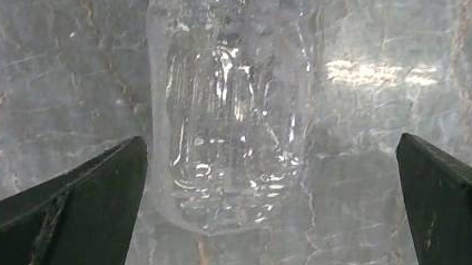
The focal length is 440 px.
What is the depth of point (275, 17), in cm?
21.6
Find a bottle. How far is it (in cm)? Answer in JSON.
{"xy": [228, 28], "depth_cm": 21.5}
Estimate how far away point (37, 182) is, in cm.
23.3
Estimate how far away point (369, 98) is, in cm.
23.3
